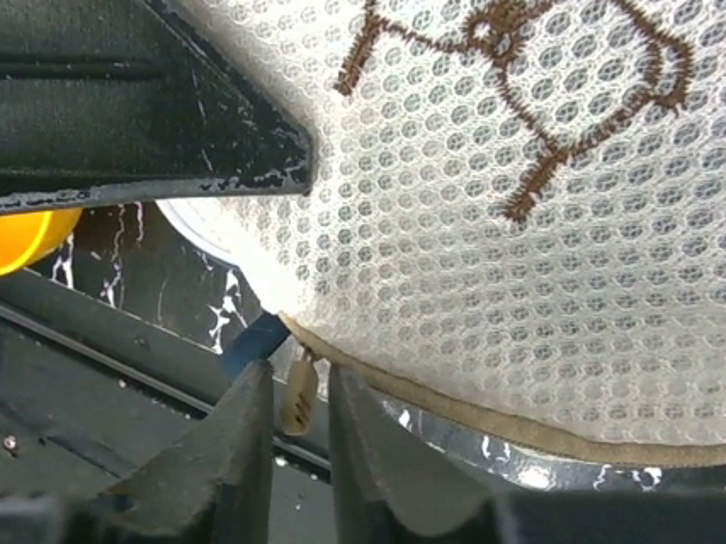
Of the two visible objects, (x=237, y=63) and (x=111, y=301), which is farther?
(x=111, y=301)

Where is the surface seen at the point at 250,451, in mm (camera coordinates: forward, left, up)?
(101, 17, -28)

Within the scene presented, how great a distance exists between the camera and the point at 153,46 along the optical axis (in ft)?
0.34

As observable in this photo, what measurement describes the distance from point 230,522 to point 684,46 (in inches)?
3.47

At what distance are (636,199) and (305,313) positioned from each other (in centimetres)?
6.5

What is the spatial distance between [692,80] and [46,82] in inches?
3.72

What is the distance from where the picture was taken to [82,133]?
0.10 metres

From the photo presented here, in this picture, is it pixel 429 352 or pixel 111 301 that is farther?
pixel 111 301

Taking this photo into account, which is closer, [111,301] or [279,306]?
[279,306]

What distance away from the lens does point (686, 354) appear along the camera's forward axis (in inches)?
4.55

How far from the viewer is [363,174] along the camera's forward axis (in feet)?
0.40

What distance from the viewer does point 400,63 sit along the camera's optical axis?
4.45 inches

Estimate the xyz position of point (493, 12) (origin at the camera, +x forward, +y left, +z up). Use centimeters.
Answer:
(10.6, -2.0, 4.0)

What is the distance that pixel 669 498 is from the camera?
0.04 meters

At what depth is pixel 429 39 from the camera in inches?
4.36

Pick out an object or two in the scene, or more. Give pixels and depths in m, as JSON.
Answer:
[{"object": "bag", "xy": [570, 184], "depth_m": 0.110}]

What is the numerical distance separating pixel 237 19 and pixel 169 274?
0.919ft

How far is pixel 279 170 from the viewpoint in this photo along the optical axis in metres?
0.12
